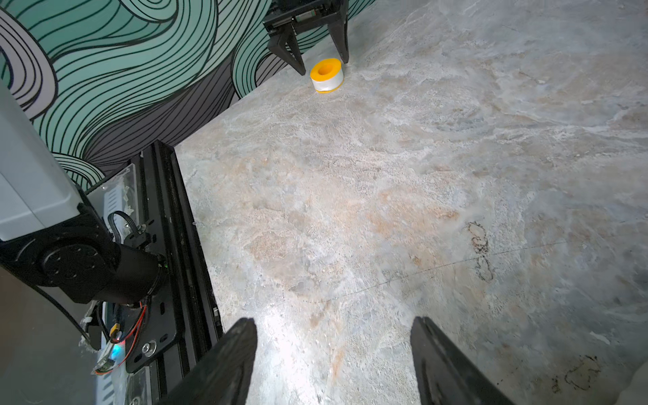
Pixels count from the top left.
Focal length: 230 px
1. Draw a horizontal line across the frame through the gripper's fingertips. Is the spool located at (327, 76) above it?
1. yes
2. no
1
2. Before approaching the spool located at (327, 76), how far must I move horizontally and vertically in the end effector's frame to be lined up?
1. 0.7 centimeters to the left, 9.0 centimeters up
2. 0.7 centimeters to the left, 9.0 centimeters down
1
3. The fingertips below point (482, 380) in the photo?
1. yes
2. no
2
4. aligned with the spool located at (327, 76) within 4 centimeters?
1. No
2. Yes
1
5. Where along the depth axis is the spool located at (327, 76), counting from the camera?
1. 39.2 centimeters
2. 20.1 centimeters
1
